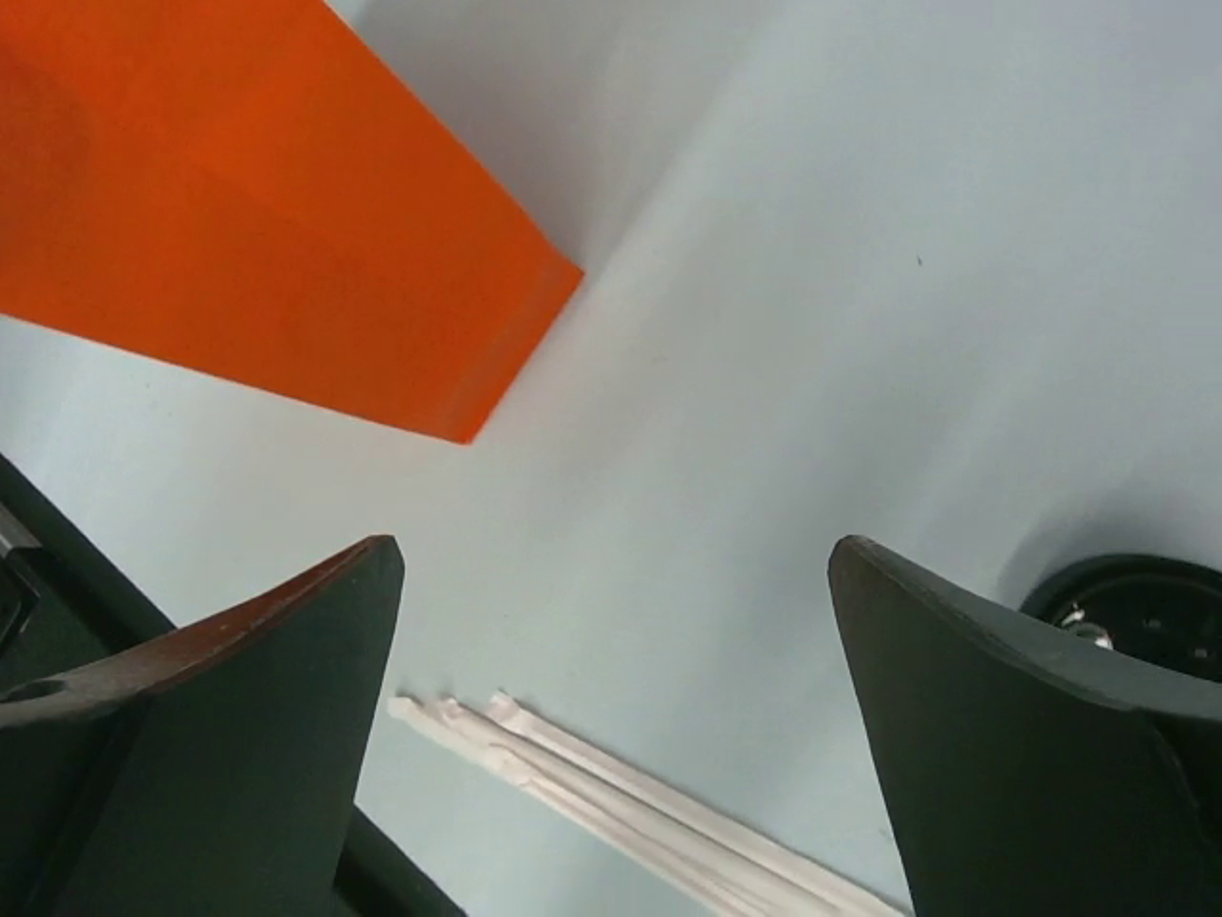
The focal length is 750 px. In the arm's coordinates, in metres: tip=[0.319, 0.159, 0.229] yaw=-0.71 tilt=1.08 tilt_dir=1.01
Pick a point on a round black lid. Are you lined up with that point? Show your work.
Round black lid: at (1146, 612)
Going straight down, the gripper lands at: (745, 569)
Error right in the image ≈ 0.150 m
Error up in the image ≈ -0.019 m
Image right, in the arm's axes = (cos(yaw), sin(yaw)) = (cos(-0.71), sin(-0.71)) = (0.758, -0.652)
Image up, in the arm's axes = (-sin(yaw), cos(yaw)) = (0.652, 0.758)
Move = error right × image right + error up × image up = 0.150 × (0.758, -0.652) + (-0.019) × (0.652, 0.758) = (0.101, -0.112) m
Target = tip + move = (0.319, 0.159) + (0.101, -0.112) = (0.420, 0.047) m
Length of the move = √(0.101² + (-0.112)²) = 0.151 m
Lined up (within 0.02 m)? 0.151 ≥ 0.02, so no
